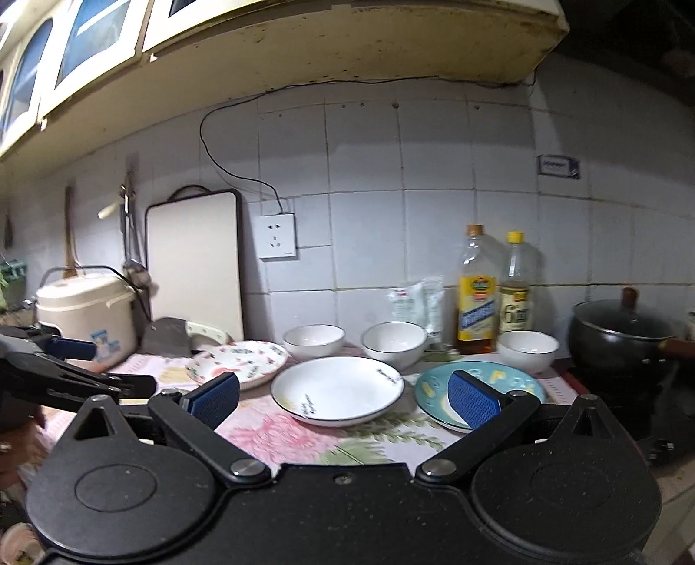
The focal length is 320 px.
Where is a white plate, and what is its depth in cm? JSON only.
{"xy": [331, 391], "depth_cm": 51.1}
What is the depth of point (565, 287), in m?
0.617
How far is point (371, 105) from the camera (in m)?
0.584
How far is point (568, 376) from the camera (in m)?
0.474
